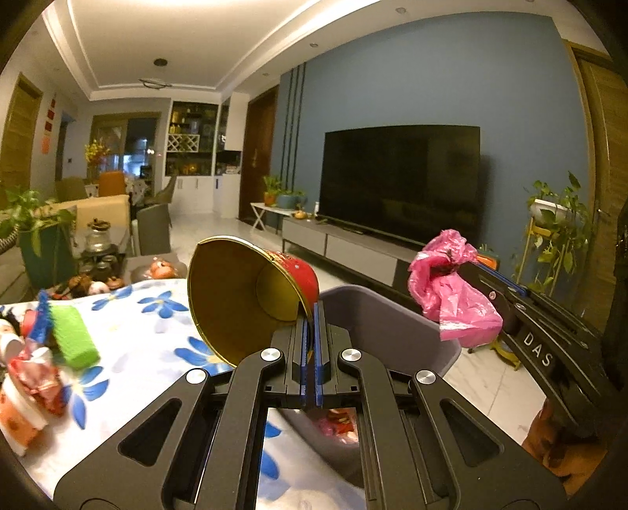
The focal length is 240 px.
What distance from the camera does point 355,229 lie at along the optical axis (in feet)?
6.634

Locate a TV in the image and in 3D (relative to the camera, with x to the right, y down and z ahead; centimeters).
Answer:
(400,181), at (63.1, -50.1, 157.8)

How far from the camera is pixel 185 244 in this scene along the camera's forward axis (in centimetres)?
253.8

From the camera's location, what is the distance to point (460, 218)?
1.251 meters

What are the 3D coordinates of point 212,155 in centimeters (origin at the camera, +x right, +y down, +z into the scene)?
(-200.8, -193.2, 429.1)

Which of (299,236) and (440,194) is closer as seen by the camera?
(440,194)

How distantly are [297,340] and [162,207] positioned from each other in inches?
84.31

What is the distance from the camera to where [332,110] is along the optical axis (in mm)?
2170

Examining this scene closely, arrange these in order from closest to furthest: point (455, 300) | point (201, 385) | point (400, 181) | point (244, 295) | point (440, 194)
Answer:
point (201, 385) → point (455, 300) → point (244, 295) → point (440, 194) → point (400, 181)

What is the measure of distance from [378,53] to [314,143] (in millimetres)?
1238

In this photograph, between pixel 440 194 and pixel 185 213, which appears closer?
pixel 440 194

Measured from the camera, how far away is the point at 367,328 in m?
0.391

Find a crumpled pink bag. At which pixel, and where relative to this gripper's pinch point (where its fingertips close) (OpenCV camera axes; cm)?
[451,290], offset (8.8, -1.0, 0.0)

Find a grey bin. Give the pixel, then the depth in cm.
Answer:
[392,334], 35.1 cm

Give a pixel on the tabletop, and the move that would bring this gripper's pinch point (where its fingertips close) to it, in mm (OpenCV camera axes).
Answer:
[149,353], offset (-202, 92, 98)

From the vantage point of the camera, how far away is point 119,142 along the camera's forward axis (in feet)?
10.151

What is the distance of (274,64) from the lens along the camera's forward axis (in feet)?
8.242

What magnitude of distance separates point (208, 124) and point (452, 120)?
4.447m

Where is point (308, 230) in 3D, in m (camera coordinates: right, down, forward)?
(-0.029, -0.185, 2.086)

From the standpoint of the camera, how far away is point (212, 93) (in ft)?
12.382

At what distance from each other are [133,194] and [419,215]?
128.71 inches

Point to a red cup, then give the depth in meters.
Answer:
(251, 290), 0.160 meters

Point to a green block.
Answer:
(74, 341)
